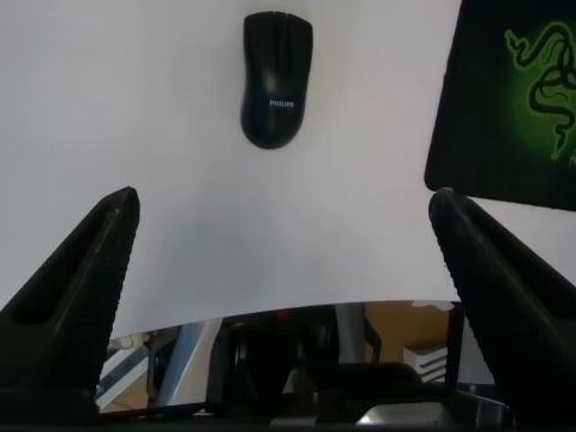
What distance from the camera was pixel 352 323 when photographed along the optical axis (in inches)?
16.45

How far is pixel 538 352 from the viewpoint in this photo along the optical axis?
86 mm

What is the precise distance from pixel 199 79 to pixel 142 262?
0.166m

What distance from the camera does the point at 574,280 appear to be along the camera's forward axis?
0.504 metres

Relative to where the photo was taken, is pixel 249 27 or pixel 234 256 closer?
pixel 249 27

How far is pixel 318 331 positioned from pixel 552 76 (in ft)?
1.200

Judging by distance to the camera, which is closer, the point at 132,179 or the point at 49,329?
the point at 49,329

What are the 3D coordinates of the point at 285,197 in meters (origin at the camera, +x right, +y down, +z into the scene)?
(-0.003, -0.017, 0.364)

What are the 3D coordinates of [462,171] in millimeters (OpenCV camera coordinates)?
(181, -47, 419)

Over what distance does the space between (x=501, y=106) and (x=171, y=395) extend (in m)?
0.443

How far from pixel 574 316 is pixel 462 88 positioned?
36.4 cm

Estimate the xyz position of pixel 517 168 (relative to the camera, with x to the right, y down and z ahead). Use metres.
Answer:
(0.248, -0.052, 0.441)

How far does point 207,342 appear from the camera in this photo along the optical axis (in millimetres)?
367

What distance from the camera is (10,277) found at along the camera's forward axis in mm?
302

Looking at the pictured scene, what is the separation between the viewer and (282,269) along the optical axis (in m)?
0.377

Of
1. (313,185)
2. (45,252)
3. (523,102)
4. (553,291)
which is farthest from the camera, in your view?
(523,102)

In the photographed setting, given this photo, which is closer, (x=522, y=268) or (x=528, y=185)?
(x=522, y=268)

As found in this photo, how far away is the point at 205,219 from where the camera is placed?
0.345 meters

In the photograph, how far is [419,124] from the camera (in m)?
0.395

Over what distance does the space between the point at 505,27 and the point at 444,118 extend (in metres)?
0.109

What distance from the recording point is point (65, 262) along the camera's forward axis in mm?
91

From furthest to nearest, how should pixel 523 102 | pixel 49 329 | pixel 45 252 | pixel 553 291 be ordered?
pixel 523 102, pixel 45 252, pixel 553 291, pixel 49 329
